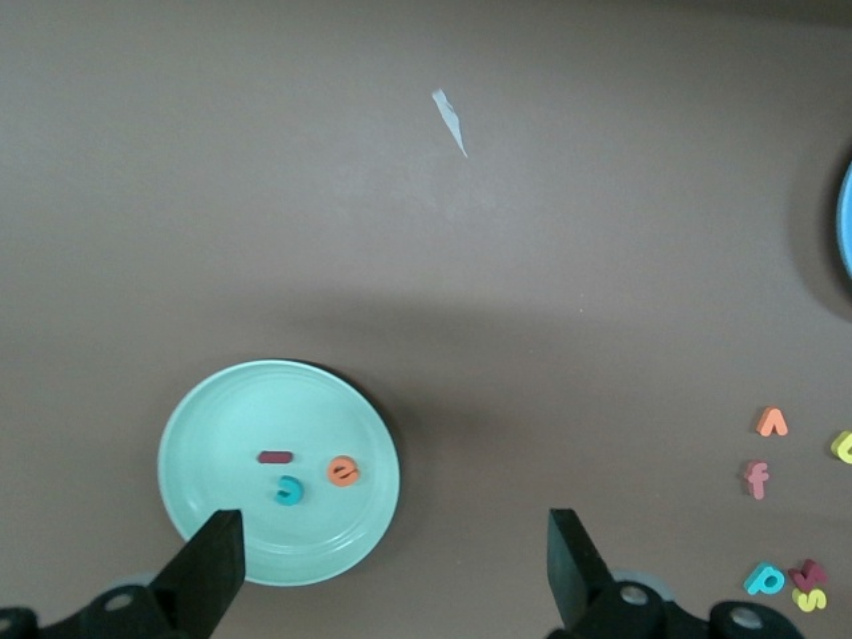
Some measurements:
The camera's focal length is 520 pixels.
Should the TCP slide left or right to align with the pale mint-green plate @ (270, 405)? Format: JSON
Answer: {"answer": "left"}
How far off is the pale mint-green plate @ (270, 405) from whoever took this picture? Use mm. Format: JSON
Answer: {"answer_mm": 431}
